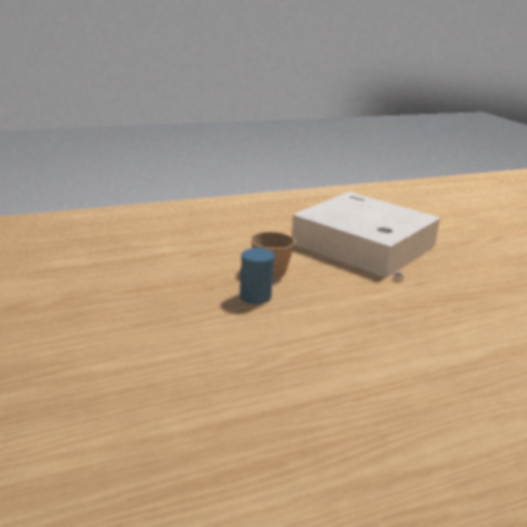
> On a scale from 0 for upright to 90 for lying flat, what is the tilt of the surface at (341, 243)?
0°.
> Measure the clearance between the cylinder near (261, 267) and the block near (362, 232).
136 mm.
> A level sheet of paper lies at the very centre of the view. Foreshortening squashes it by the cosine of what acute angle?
65°.
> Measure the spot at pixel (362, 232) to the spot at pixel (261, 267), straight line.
182 mm.
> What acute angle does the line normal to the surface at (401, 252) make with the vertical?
90°.
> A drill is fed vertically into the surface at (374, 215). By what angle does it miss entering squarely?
0°.
